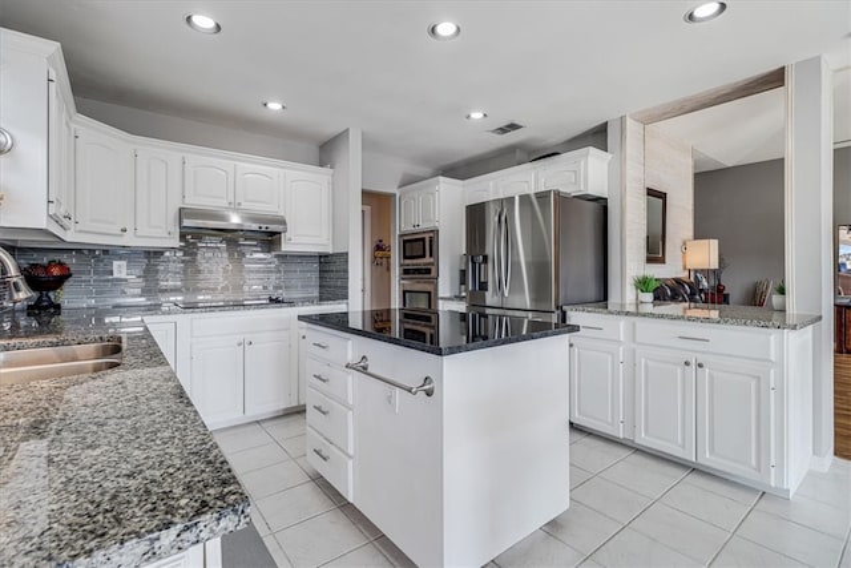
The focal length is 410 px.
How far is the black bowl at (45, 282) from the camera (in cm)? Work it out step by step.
Opposite edges: (24, 276), (71, 276)
Real size ≈ 29.9 cm
Size in pixels = 71 - 24 = 47 px
Depth = focal length * real size / size in pixels = 410 * 29.9 / 47 = 260.8 cm
